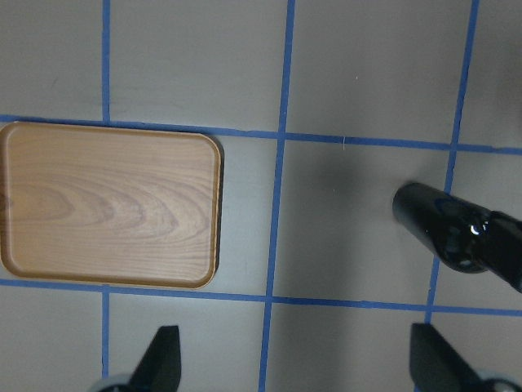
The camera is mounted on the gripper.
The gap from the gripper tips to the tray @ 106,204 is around 0.445 meters.
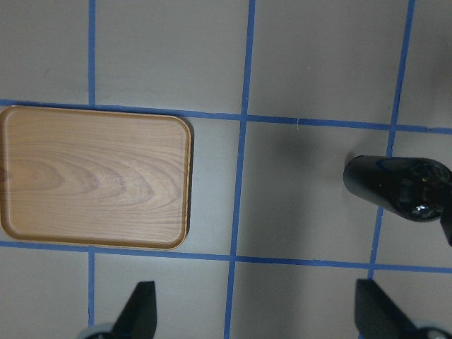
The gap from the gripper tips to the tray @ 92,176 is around 0.445 meters.
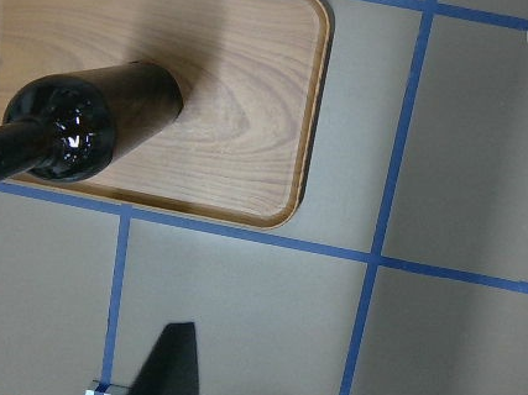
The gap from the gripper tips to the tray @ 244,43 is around 0.381 meters.
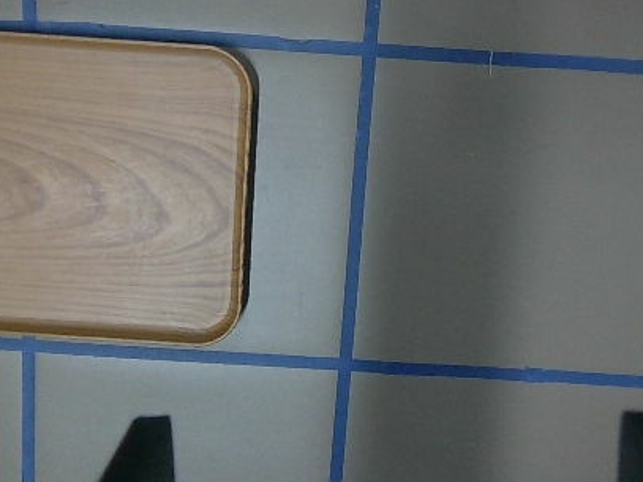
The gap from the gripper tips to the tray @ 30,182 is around 0.444 meters.
